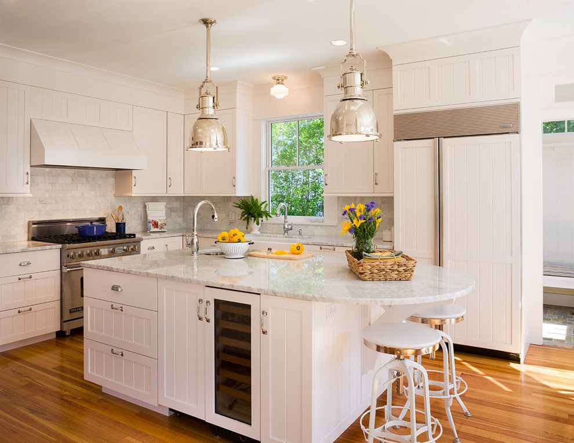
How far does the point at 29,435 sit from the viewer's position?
261 cm

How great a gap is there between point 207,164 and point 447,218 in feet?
10.5

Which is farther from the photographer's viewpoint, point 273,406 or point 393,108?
point 393,108

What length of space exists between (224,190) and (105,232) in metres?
1.51

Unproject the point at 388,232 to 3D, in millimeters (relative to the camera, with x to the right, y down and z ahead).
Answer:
(1053, 118, 4645)

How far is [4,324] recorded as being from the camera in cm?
401

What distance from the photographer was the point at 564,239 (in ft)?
17.8

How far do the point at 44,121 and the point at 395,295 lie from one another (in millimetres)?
4114

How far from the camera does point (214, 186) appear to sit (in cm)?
582

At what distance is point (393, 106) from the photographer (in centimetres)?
422

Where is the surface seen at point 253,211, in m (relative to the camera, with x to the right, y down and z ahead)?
(-0.41, -0.12, 5.52)

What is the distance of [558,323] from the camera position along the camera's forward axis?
4.89 meters

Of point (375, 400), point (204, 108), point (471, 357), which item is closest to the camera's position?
point (375, 400)

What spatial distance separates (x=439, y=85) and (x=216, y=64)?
2.31m

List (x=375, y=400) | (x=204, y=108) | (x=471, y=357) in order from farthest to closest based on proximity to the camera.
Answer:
(x=471, y=357) → (x=204, y=108) → (x=375, y=400)

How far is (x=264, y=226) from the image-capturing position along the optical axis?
232 inches

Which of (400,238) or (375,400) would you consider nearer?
(375,400)

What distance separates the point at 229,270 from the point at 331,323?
0.82m

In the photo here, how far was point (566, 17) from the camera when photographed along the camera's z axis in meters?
3.57

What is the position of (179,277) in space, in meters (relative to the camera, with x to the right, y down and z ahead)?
(-0.64, 0.33, 2.65)

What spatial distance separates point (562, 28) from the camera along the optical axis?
379 cm

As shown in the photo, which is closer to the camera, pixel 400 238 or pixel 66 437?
pixel 66 437

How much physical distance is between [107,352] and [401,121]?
3.16 metres
